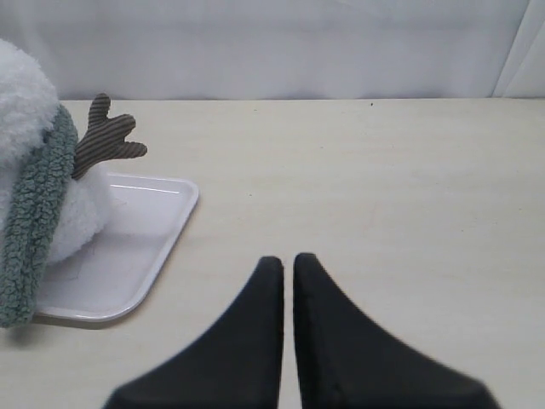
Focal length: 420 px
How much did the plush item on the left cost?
The photo cannot show its price.
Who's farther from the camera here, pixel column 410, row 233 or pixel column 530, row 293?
pixel column 410, row 233
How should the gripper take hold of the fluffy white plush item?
It should close gently around the soft white body and avoid pulling on the thin brown arm.
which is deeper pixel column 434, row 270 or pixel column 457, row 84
pixel column 457, row 84
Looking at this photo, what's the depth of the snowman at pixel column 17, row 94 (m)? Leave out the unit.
0.293
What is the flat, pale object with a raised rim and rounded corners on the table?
It is a shallow tray.
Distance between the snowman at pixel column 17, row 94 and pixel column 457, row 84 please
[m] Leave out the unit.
0.634
